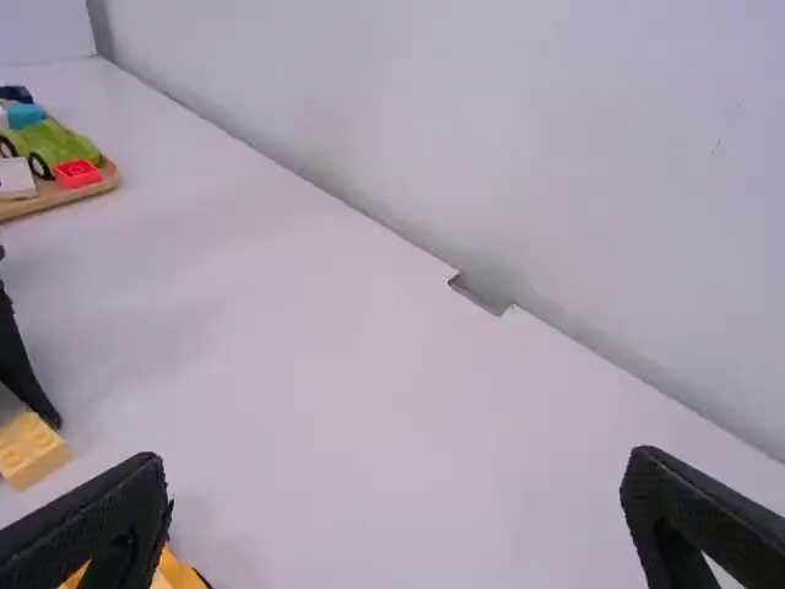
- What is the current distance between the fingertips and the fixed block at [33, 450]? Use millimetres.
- Roughly 285 millimeters
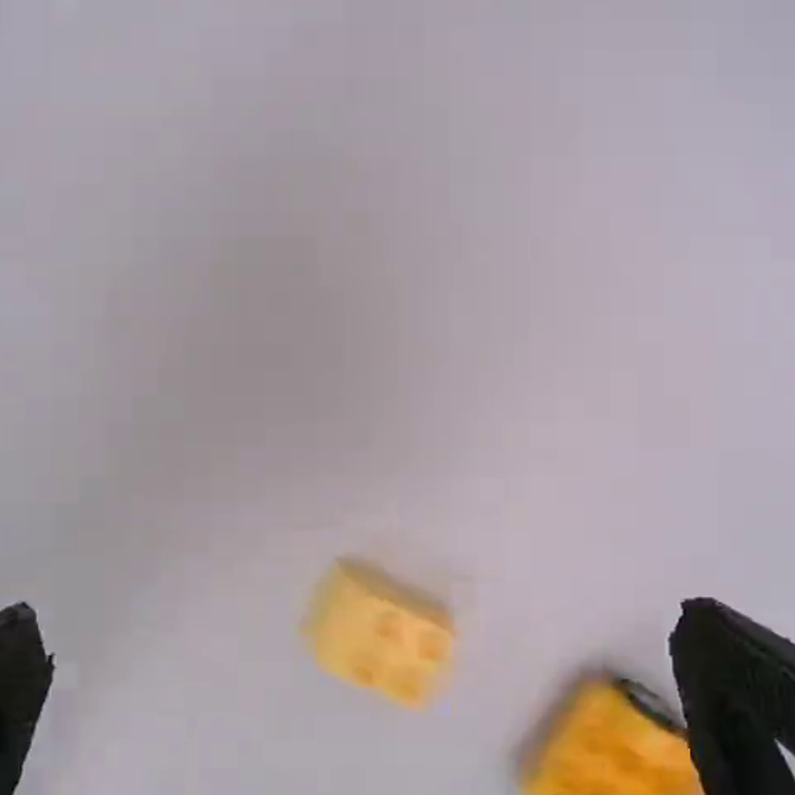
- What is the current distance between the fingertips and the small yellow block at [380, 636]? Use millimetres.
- Roughly 139 millimeters
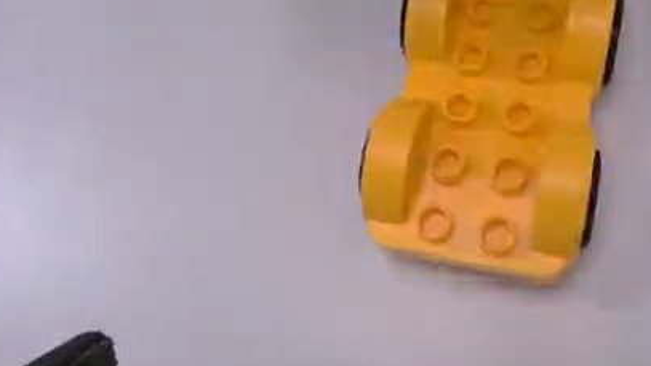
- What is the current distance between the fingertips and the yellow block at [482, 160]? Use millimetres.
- Roughly 72 millimeters
